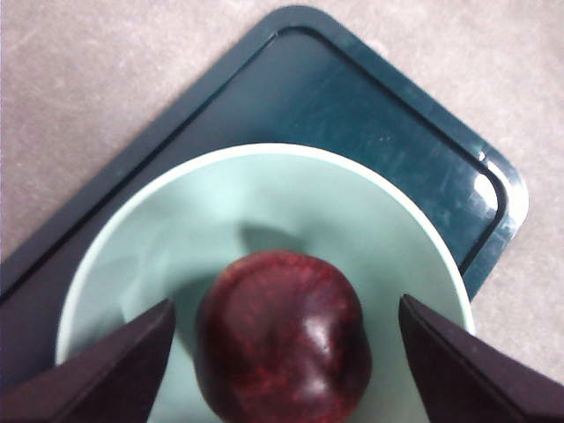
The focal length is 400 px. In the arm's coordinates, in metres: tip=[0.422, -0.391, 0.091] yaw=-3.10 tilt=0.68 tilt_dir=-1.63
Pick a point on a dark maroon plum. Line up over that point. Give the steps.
Dark maroon plum: pixel (282, 335)
Going straight down, the gripper lands at: (291, 308)
Error right in the picture ≈ -0.003 m
Error up in the picture ≈ -0.008 m
Picture right, in the arm's axes = (cos(yaw), sin(yaw)) = (cos(-3.10), sin(-3.10)) = (-0.999, -0.042)
Picture up, in the arm's axes = (-sin(yaw), cos(yaw)) = (0.042, -0.999)
Move = error right × picture right + error up × picture up = -0.003 × (-0.999, -0.042) + (-0.008) × (0.042, -0.999) = (0.003, 0.008) m
Goal = tip + move = (0.422, -0.391) + (0.003, 0.008) = (0.425, -0.383) m
Distance to move = √(0.003² + 0.008²) = 0.009 m
Lined up before moving (within 0.02 m)? 0.009 < 0.02, so yes
